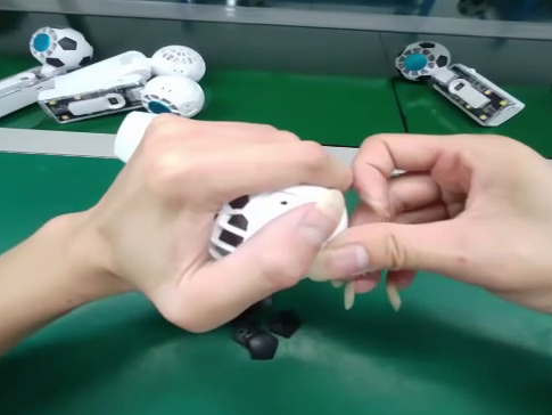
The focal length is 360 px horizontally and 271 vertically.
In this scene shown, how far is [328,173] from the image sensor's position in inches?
4.88

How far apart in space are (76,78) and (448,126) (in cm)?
45.8

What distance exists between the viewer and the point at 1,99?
345mm

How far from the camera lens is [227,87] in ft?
1.52

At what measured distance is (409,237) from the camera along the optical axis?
131 millimetres

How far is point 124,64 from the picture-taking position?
13.96 inches

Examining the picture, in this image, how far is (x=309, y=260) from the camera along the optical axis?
0.361 ft

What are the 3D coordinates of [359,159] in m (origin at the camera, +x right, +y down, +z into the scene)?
(0.035, -0.026, 0.146)

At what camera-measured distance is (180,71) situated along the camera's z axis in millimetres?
369

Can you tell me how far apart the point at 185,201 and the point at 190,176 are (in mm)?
10

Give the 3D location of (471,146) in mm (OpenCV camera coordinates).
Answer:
(73, -30, 131)

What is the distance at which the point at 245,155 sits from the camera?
0.355 ft

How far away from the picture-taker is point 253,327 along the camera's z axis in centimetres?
25.5

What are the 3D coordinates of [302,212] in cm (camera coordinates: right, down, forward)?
(0.8, 0.1, 10.9)
